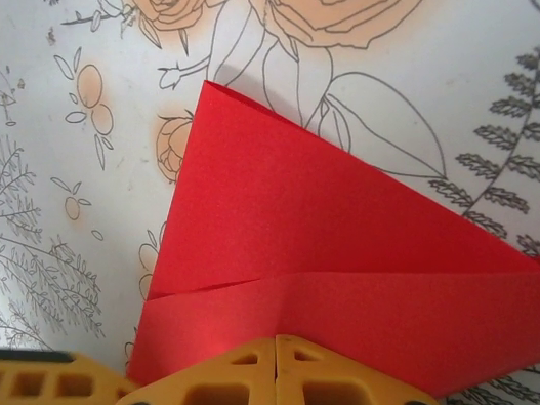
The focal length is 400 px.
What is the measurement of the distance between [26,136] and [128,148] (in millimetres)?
57

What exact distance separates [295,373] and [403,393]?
1.9 centimetres

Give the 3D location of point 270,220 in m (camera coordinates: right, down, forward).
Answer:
(0.000, 0.004, 0.083)

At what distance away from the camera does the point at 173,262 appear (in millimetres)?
103

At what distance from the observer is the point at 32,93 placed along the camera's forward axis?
13.4 cm

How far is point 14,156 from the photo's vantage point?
0.493 ft

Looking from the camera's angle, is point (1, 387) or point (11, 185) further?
point (11, 185)

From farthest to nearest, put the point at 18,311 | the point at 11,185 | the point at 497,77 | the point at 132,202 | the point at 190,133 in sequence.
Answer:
1. the point at 18,311
2. the point at 11,185
3. the point at 132,202
4. the point at 190,133
5. the point at 497,77

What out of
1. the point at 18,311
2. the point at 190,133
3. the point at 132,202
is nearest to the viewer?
the point at 190,133

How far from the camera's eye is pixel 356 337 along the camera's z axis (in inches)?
2.99

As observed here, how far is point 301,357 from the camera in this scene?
0.267ft

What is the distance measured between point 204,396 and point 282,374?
0.048 ft

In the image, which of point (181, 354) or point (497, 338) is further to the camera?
point (181, 354)

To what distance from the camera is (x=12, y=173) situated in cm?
15.3

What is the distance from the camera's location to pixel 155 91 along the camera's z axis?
0.100m

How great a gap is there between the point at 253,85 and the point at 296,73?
10mm

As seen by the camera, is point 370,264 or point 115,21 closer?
point 370,264

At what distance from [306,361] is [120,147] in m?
0.075

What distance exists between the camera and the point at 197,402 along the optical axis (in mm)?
72

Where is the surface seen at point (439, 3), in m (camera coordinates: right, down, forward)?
(0.026, -0.030, 0.061)

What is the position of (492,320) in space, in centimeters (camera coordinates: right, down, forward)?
(3.4, 1.8, 6.0)

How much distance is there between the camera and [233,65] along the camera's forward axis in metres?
0.085
